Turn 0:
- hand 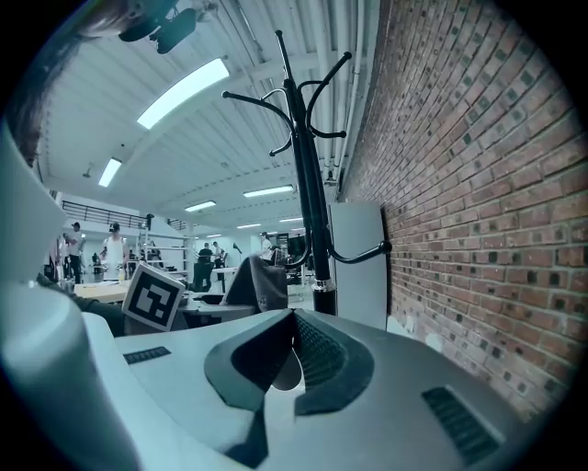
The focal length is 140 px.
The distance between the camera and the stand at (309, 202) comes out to 0.28 m.
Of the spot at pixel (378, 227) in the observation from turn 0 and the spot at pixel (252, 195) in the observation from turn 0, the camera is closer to the spot at pixel (378, 227) in the observation from turn 0.
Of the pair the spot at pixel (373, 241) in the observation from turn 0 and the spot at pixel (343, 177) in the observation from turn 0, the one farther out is the spot at pixel (343, 177) in the observation from turn 0.
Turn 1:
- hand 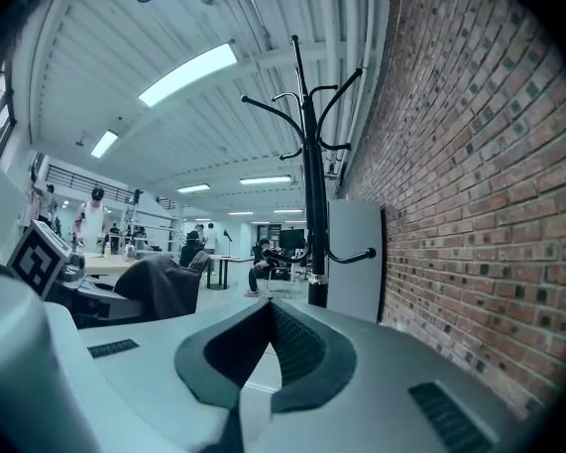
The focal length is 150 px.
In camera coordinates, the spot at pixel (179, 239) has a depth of 4.05 m.
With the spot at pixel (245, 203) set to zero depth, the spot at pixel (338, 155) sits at -1.82 m.
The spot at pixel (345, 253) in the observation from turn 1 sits 1.28 m from the camera.
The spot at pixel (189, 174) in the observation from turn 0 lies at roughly 2.58 m from the camera.
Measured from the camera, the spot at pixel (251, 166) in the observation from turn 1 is 3.24 m away.
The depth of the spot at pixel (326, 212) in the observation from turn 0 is 0.28 m.
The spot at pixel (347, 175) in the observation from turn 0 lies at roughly 2.69 m from the camera.
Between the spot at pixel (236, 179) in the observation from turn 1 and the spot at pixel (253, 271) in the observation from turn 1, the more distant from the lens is the spot at pixel (236, 179) in the observation from turn 1.
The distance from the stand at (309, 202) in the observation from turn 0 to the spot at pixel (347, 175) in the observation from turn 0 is 2.92 m.
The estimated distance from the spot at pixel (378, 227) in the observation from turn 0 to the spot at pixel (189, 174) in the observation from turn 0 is 3.73 m.
